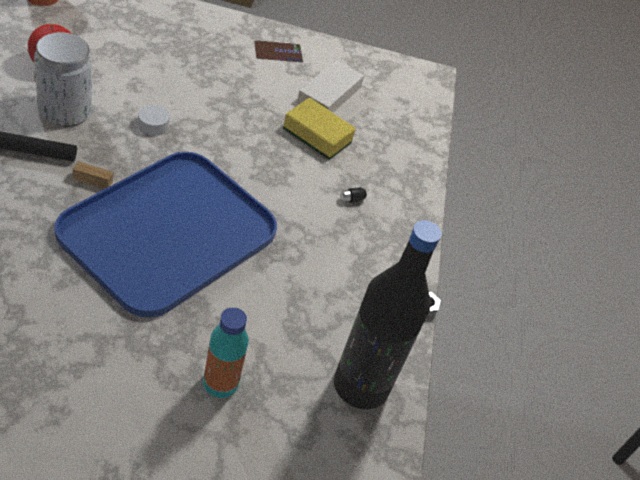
distance between the box at (332, 86) and the bottle at (387, 324):
0.63 m
distance from camera to the bottle at (387, 324):
0.96 m
distant one of the box at (332, 86), the tray at (165, 232):
the box
the cap at (153, 120) distance from lens:
1.34 m
greater camera distance (the spot at pixel (151, 171), the spot at pixel (181, 457)):
the spot at pixel (151, 171)
